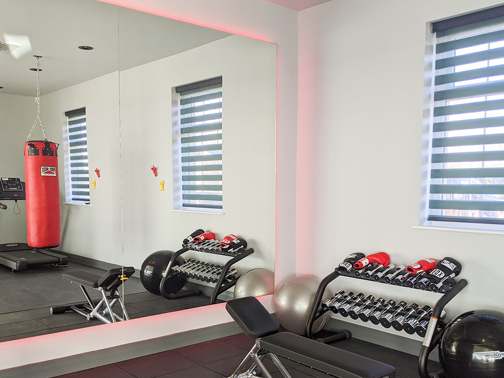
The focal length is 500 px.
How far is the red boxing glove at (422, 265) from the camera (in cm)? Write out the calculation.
Opposite edges: (405, 268), (436, 264)
Actual size: about 21.4 cm
Size in the image = sqrt((436 - 405)^2 + (268 - 264)^2) = 31 px
Depth = focal length * actual size / size in the image = 500 * 21.4 / 31 = 345.2 cm
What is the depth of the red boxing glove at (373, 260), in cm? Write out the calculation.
Opposite edges: (353, 264), (390, 260)
Actual size: about 28.2 cm
Size in the image = sqrt((390 - 353)^2 + (264 - 260)^2) = 37 px
Depth = focal length * actual size / size in the image = 500 * 28.2 / 37 = 381.1 cm
